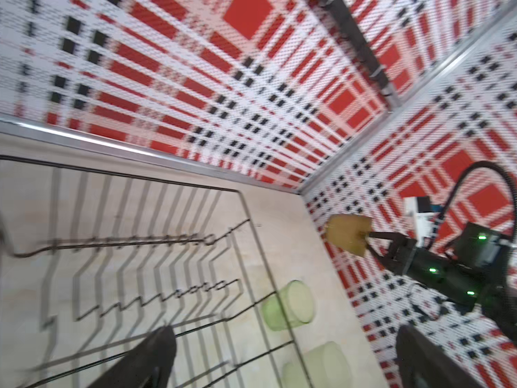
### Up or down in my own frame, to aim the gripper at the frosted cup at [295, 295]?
Shift down.

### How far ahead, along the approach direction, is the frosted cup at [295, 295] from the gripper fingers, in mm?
Something like 308 mm.

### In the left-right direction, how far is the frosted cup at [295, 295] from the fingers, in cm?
Approximately 2.6 cm right.

